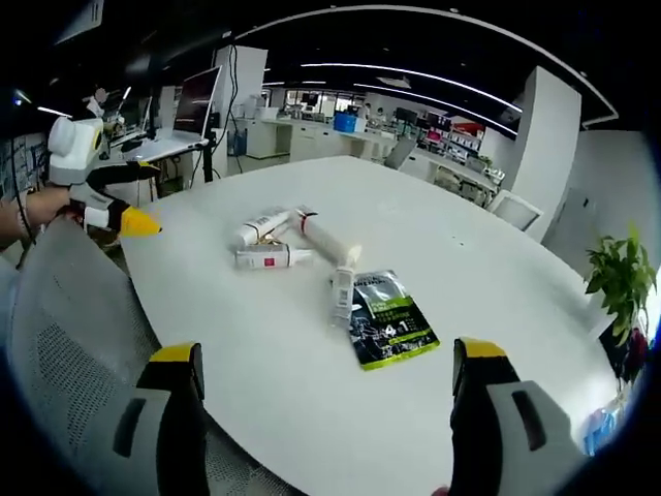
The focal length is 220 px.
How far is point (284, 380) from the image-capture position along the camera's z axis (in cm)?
19.1

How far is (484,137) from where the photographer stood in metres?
3.64

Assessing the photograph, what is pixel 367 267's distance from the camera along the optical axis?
364 mm

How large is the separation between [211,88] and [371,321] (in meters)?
0.71

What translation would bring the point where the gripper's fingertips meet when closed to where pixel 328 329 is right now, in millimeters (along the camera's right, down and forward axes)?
(-10, 45, 127)

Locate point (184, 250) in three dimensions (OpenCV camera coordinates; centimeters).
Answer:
(-25.3, 0.5, 32.5)

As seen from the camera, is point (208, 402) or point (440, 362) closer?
point (208, 402)

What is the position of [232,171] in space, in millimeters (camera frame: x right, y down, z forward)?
(-1381, -1113, 2815)

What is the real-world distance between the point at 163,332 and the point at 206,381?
0.291ft

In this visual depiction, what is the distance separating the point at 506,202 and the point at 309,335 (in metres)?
1.14

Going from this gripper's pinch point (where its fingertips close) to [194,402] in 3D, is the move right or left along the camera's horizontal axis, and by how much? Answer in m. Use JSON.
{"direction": "left", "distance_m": 0.060}

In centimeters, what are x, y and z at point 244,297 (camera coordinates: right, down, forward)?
(-11.3, 6.7, 27.3)

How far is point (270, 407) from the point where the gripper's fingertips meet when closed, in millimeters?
125

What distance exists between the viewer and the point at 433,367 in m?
0.22

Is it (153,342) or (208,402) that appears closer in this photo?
(208,402)

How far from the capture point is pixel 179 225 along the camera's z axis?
0.38 m

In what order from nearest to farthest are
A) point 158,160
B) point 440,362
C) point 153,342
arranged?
1. point 153,342
2. point 440,362
3. point 158,160

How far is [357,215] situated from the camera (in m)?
0.53

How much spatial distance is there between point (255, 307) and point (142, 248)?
275 mm

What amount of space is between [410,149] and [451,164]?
2.768 ft

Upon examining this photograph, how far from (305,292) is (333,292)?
0.159ft

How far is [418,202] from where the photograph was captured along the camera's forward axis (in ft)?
2.29

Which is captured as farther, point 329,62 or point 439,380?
point 329,62

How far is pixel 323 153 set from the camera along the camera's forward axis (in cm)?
267.7

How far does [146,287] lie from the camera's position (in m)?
0.24

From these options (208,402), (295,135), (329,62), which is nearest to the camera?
(208,402)

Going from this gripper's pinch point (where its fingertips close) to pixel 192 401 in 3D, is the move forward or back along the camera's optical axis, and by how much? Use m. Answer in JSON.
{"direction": "back", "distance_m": 0.075}
